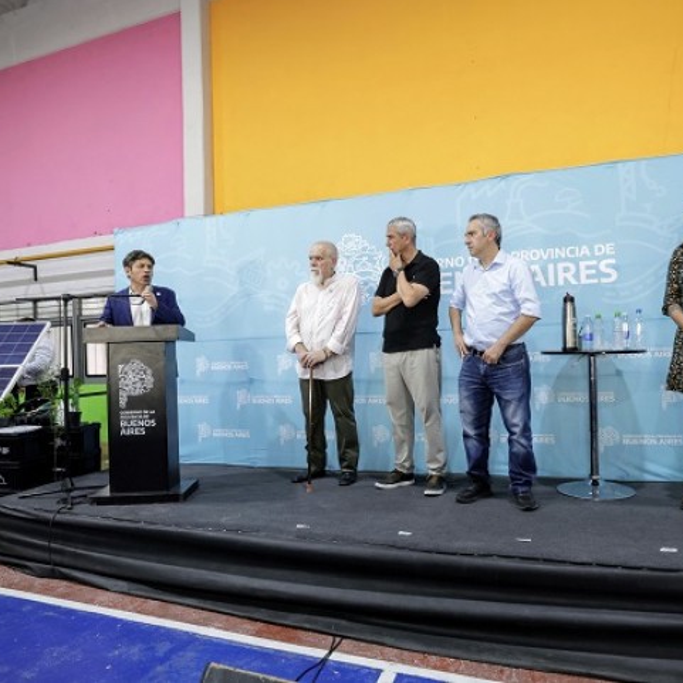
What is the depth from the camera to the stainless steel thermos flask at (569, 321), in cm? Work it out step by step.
Edge pixels: (569, 293), (570, 351)
Actual size across the line of sight ~ 33.0 cm
Size in pixels = sqrt((570 - 569)**2 + (351 - 293)**2) = 58 px
Focal length ~ 550 px
Distance from the camera = focal length * actual size / size in pixels = 550 * 33.0 / 58 = 312.9 cm
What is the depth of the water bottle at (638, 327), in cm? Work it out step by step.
Edge pixels: (638, 307), (638, 348)
Actual size across the line of sight ~ 24.3 cm
Size in pixels = 348 - 307 = 41 px
Distance from the camera = focal length * actual size / size in pixels = 550 * 24.3 / 41 = 326.0 cm
